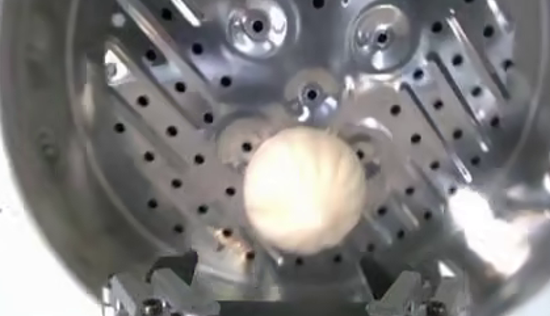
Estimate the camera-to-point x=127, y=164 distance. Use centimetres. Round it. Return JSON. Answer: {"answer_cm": 27}
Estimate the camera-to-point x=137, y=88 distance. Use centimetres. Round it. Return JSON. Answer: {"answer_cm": 25}
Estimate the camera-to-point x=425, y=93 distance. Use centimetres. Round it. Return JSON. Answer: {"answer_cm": 27}
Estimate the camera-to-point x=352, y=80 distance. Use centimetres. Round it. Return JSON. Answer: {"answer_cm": 26}
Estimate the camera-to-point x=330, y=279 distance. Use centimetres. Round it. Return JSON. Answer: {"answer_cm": 31}
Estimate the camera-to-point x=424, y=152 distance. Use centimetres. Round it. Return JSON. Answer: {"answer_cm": 28}
